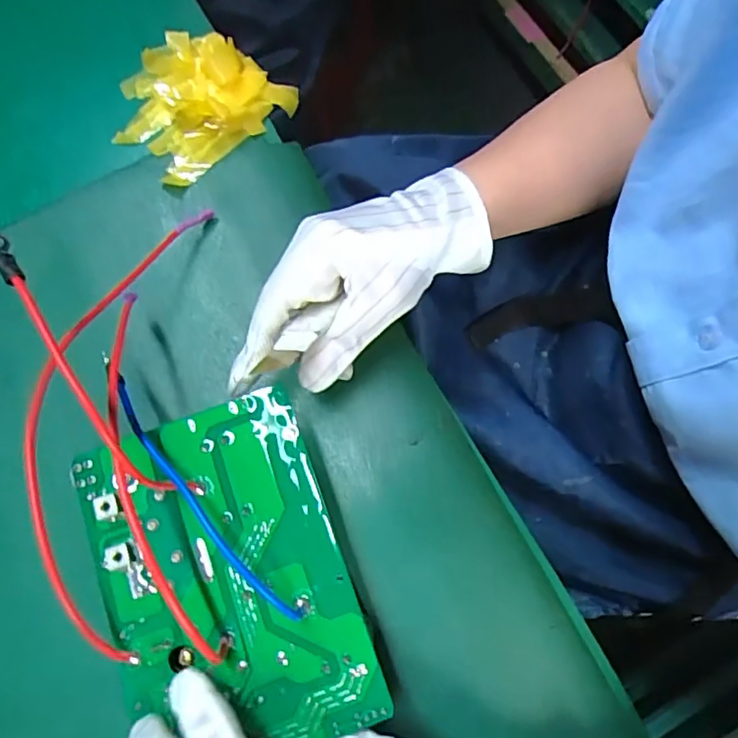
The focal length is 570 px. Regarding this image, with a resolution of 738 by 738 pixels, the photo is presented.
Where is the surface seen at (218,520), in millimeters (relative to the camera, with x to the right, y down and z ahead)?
(-72, 72, 270)

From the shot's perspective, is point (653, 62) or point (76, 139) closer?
point (653, 62)

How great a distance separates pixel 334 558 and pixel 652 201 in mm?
274

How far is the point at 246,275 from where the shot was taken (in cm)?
35.7

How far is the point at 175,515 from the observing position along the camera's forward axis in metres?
0.272

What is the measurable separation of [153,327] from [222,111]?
0.145 m

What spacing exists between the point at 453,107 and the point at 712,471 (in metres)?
1.277

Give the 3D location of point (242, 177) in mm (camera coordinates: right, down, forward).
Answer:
(-82, -124, 367)

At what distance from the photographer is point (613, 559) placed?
451 mm

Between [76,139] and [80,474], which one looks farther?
[76,139]

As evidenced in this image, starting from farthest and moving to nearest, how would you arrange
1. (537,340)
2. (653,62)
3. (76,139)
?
(537,340)
(76,139)
(653,62)

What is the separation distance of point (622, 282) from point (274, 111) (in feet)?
0.839

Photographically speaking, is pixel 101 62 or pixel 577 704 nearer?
pixel 577 704

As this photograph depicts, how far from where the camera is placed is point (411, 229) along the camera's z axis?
303 mm

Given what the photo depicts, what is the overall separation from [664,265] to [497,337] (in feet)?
0.542

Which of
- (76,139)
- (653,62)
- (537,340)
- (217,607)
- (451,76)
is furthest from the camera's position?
(451,76)

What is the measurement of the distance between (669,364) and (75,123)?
421mm

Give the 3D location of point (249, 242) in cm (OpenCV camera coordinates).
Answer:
(-7.6, -8.0, 36.0)

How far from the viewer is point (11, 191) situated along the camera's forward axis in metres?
0.382

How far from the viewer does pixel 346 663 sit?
0.255 meters

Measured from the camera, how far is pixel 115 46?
41.5 centimetres

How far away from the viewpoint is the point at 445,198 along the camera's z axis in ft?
1.043

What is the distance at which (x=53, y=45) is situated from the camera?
0.431m
